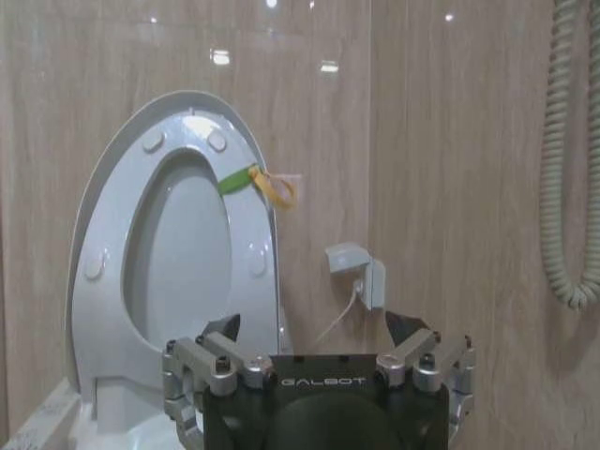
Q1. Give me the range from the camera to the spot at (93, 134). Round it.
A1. Roughly 34 inches.

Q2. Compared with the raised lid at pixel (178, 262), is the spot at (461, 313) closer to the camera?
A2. Yes.

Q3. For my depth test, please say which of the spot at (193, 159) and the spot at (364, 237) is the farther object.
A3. The spot at (364, 237) lies farther out.

